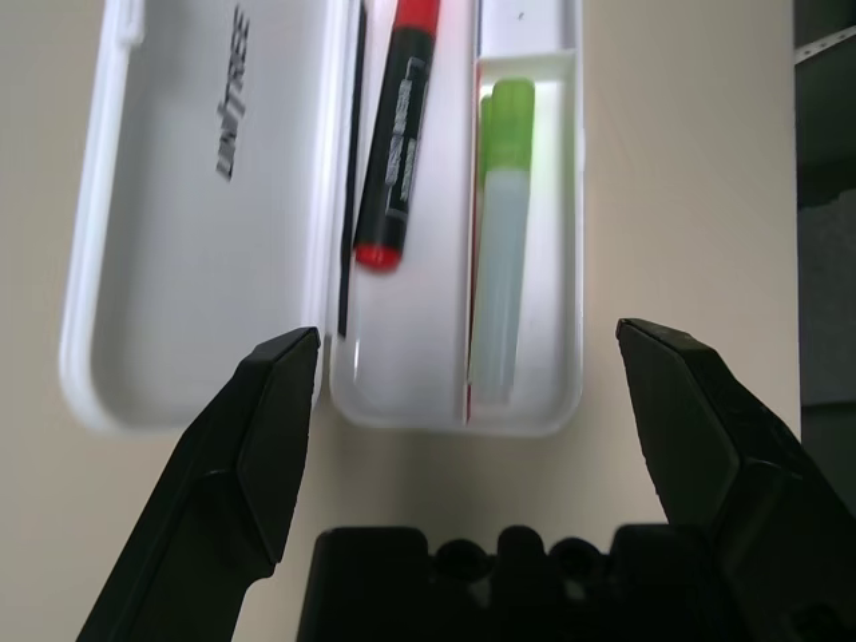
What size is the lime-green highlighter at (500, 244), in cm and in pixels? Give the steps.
Physical size ≈ 11.2 cm
Opposite edges: (491, 402), (510, 79)
Size in the image = √((510 - 491)² + (402 - 79)²) = 324 px
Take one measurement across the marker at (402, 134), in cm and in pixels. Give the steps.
Physical size ≈ 1.6 cm
Opposite edges: (375, 130), (418, 137)
Size in the image = √((418 - 375)² + (137 - 130)²) = 44 px
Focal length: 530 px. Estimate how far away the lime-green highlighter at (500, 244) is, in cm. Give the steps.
Distance = focal length · physical size / size in the image = 530 · 11.2 / 324 = 18.3 cm
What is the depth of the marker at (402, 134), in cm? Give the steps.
Distance = focal length · physical size / size in the image = 530 · 1.6 / 44 = 19.3 cm
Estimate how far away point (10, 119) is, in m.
0.234
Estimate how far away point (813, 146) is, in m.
0.344
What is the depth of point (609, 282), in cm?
18.2
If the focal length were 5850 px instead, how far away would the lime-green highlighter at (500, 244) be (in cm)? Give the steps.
Distance = focal length · physical size / size in the image = 5850 · 11.2 / 324 = 202.2 cm
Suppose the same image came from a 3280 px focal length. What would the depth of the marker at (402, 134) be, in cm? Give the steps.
Distance = focal length · physical size / size in the image = 3280 · 1.6 / 44 = 119.3 cm
